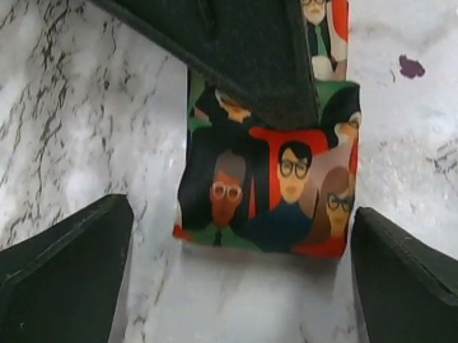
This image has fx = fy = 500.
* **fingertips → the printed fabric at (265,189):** 0.023 metres
